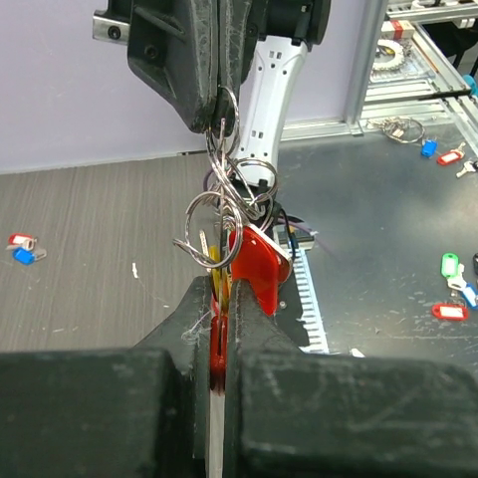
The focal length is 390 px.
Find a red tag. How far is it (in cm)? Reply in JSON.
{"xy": [443, 311], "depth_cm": 56.9}
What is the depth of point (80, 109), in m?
0.782
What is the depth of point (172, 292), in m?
0.628
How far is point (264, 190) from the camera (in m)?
0.536
